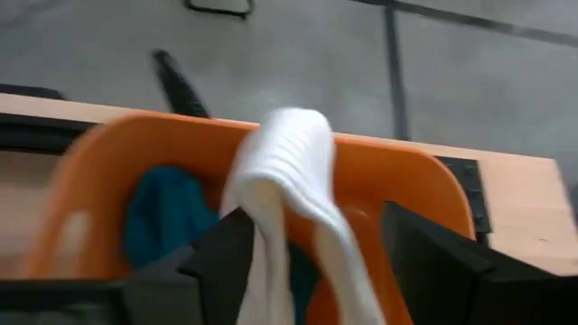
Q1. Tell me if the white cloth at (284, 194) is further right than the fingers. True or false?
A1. False.

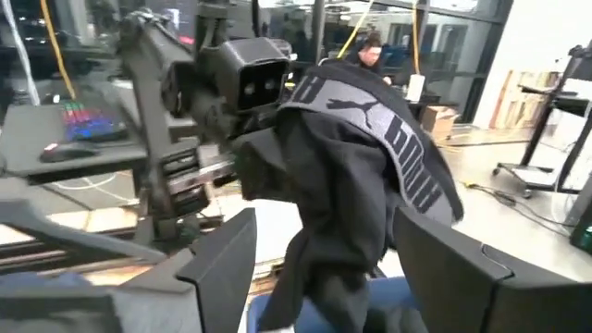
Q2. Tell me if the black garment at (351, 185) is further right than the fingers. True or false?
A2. True.

